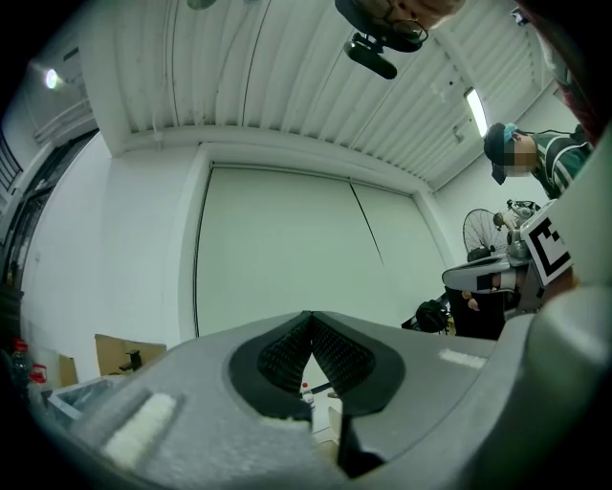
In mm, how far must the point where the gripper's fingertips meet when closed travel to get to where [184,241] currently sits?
1017

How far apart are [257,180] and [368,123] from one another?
1.555 meters

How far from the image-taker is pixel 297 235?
126.0 centimetres

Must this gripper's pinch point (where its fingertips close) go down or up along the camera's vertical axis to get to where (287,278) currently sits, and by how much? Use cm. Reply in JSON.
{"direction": "down", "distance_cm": 21.1}

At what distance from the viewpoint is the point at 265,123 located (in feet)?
4.188

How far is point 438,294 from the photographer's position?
168.5cm

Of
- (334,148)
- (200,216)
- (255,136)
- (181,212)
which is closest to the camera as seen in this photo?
(181,212)

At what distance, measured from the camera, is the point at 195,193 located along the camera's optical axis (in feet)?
3.046

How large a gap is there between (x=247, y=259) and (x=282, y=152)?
1193 millimetres

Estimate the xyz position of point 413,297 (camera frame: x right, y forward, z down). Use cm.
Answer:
(128.5, 145.5, 65.2)

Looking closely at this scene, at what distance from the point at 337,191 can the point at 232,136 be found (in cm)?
133.1

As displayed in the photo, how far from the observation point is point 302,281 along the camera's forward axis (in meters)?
1.102

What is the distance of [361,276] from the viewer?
1.312 metres

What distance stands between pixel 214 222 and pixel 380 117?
7.242 ft

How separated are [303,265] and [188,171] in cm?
127.5

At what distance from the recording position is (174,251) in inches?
26.93

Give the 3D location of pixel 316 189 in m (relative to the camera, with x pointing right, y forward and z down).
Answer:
(0.111, 1.598, -0.616)

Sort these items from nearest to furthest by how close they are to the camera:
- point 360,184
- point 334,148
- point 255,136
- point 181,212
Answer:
1. point 181,212
2. point 255,136
3. point 334,148
4. point 360,184

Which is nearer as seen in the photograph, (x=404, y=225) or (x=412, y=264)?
(x=412, y=264)

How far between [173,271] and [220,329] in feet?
1.538

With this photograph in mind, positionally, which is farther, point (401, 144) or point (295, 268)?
point (401, 144)

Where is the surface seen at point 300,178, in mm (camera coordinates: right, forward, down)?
(-77, 1592, -756)

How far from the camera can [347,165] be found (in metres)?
1.734

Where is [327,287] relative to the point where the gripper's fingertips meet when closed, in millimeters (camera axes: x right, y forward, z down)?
(158, 1039, 311)

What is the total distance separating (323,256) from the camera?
4.142 feet

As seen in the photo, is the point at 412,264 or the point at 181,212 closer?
the point at 181,212

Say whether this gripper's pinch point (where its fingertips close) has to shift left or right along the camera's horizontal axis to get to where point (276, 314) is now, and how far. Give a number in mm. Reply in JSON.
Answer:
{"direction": "left", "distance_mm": 222}
